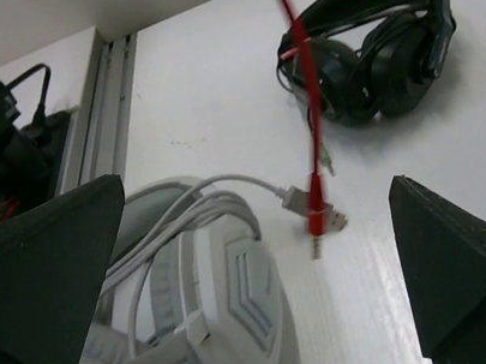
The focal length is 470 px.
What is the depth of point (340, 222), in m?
0.352
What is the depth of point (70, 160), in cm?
52.1
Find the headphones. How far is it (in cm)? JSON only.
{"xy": [385, 78], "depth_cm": 36.4}
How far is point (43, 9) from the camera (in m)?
0.695
